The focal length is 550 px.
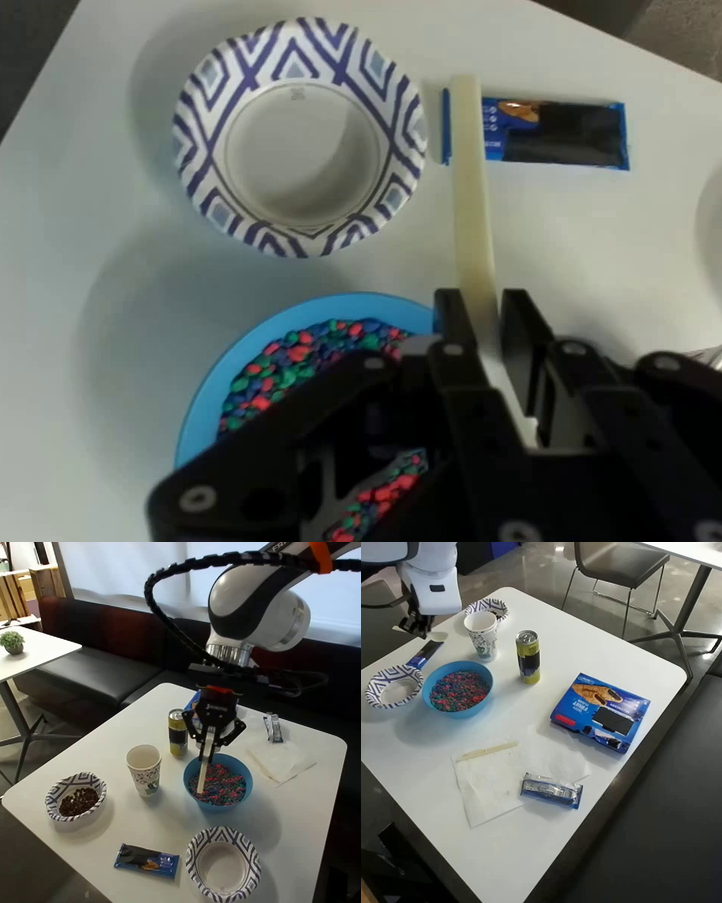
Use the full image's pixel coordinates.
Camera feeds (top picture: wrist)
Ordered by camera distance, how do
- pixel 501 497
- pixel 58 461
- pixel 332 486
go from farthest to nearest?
pixel 58 461
pixel 332 486
pixel 501 497

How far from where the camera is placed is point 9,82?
1099 mm

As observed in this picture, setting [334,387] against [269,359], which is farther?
[269,359]

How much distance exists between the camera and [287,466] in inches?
3.56

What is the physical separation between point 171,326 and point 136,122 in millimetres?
135

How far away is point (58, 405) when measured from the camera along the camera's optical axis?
13.03 inches

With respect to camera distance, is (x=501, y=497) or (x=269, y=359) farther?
(x=269, y=359)

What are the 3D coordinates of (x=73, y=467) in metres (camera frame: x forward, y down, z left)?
(0.326, 0.114, 0.167)

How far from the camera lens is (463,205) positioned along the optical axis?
181mm

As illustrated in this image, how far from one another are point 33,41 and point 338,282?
108.9cm

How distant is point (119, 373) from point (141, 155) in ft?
0.450

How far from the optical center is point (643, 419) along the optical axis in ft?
0.308

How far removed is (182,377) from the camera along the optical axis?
339 mm

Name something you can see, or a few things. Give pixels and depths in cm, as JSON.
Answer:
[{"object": "blue bowl", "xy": [209, 396], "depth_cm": 28.7}, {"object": "white spoon", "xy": [474, 241], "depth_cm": 17.6}, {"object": "table", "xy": [37, 407], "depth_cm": 33.0}]

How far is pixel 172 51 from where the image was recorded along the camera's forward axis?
371mm

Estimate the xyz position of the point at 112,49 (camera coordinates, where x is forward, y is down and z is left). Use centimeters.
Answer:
(36.7, -14.5, 16.2)

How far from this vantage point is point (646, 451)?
0.086 meters
